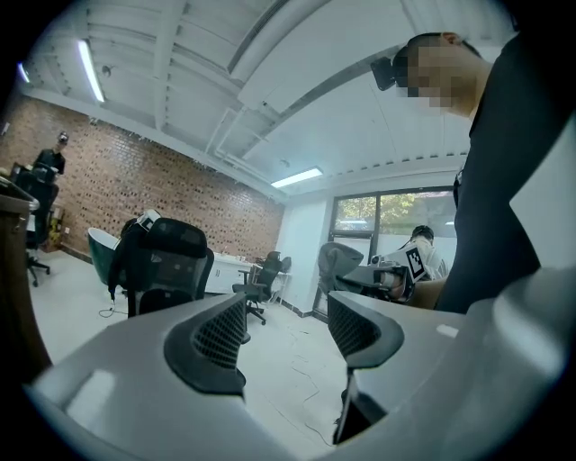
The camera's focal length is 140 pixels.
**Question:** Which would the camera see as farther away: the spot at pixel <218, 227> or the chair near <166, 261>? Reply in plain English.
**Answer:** In this photo, of the spot at pixel <218, 227> and the chair near <166, 261>, the more distant one is the spot at pixel <218, 227>.

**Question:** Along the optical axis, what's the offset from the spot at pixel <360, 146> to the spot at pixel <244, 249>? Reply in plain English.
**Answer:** The depth of the spot at pixel <244, 249> minus the depth of the spot at pixel <360, 146> comes out to 1.27 metres.

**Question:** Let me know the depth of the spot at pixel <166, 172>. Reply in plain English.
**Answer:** Relative to the camera, the spot at pixel <166, 172> sits at a depth of 1.90 metres.

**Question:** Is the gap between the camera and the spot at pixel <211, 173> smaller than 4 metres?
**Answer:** yes

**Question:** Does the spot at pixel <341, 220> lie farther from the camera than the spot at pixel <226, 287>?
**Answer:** yes

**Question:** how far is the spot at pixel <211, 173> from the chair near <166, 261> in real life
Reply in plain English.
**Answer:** As the crow flies, the chair near <166, 261> to the spot at pixel <211, 173> is 2.53 metres.

